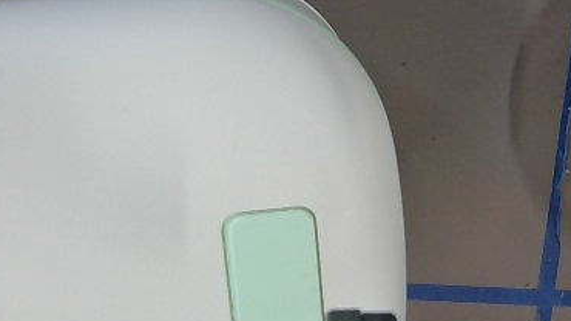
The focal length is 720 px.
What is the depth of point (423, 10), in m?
0.374
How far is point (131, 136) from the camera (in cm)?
19.2
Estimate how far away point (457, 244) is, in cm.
40.0
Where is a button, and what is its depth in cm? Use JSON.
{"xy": [273, 283], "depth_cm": 19.8}
